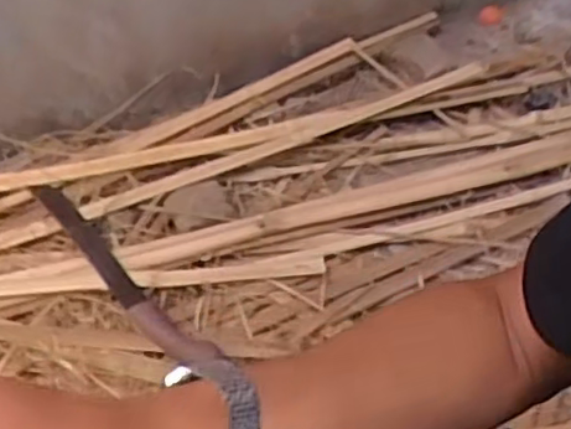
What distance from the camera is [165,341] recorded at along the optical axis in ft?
3.151

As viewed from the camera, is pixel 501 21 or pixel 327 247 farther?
pixel 501 21

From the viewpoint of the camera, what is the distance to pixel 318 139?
1181mm

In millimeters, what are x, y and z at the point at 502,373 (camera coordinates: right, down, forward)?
(120, 88, 440)

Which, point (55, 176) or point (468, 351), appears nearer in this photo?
point (468, 351)

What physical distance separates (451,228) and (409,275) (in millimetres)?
96

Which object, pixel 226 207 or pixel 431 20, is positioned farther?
pixel 431 20

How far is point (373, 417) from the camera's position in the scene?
1.262 feet

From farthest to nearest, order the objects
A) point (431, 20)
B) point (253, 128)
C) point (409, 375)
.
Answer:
point (431, 20), point (253, 128), point (409, 375)

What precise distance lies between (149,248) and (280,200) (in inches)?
8.33

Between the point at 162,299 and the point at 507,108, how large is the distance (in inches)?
24.16

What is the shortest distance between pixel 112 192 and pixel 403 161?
17.13 inches

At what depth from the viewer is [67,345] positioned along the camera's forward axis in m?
0.963

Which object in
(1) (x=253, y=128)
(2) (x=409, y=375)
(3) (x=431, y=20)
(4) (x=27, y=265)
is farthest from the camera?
(3) (x=431, y=20)

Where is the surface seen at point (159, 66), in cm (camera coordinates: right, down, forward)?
(-19.2, -22.4, 119.7)

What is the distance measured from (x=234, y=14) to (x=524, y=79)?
475 millimetres

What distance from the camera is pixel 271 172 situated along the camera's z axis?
3.820ft

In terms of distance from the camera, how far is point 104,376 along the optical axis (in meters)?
0.949

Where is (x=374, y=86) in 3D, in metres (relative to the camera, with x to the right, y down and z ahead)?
(0.144, -0.207, 1.275)

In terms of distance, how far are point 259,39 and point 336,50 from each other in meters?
0.134

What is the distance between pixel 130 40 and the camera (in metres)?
1.142

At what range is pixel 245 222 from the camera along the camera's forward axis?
1.074m

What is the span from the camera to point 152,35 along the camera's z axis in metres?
1.151
